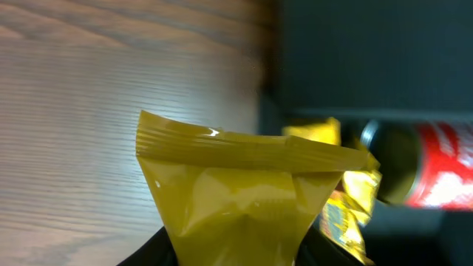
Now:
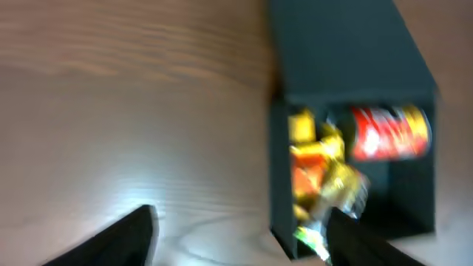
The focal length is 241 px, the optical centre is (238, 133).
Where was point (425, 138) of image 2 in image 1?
out of view
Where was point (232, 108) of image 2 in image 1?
[211, 92]
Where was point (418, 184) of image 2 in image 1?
out of view
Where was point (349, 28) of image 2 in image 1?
out of view
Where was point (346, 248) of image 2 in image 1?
on the gripper
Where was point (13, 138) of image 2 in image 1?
out of view
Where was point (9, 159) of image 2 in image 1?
out of view
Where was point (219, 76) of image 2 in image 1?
[186, 33]
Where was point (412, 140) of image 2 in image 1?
out of view
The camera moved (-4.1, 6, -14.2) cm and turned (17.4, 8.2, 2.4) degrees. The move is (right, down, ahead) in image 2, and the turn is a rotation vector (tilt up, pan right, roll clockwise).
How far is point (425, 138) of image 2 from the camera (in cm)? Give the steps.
In image 1: out of view, so can't triangulate
Estimated depth ≈ 30.2 cm
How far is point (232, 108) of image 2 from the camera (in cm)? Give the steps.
In image 1: (211, 92)
Lens distortion: small
Without the rotation = (211, 92) rotated by (-17.4, -8.2, -2.4) degrees = (175, 168)
Disparity in y = 168 − 108 = 60 px
Pixels from centre = 168 − 133 = 35 px
Depth = (focal length × move down − pixels from centre × move ahead) / disparity = (241 × 6 − 35 × (-14.2)) / 60 = (1446 − (-497)) / 60 = 1943 / 60 = 32.4 cm
